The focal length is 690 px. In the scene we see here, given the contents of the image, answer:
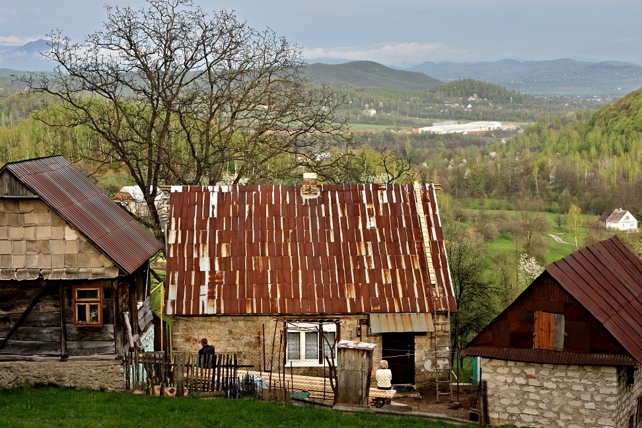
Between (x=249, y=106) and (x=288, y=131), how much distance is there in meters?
2.24

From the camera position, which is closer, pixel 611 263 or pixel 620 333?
pixel 620 333

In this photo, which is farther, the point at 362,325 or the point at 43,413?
the point at 362,325

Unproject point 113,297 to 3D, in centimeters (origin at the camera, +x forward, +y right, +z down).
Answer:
(1773, -538, 216)

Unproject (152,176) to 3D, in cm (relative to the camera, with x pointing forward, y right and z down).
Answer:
(3126, -768, -170)

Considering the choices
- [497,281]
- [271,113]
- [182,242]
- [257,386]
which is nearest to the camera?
[257,386]

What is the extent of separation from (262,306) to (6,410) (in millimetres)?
7746

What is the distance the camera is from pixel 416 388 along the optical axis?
20.3m

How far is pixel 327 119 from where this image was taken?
3273 centimetres

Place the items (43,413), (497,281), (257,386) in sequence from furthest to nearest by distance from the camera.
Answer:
(497,281) > (257,386) > (43,413)

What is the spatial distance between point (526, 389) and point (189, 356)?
8.65 m

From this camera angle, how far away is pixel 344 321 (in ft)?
67.5

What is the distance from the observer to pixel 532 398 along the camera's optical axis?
17465 mm

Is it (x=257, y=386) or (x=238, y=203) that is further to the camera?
(x=238, y=203)

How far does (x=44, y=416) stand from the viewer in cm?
1444

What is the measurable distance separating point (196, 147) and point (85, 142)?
13.8 meters

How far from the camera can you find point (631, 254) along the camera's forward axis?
21.5m

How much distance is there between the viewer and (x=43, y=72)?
29.9 m

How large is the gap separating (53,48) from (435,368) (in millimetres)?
20912

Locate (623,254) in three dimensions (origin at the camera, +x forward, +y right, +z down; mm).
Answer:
(21281, 9216, 1242)

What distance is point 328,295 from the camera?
20.7 meters

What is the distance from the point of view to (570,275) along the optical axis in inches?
712

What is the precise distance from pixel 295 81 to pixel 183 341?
614 inches
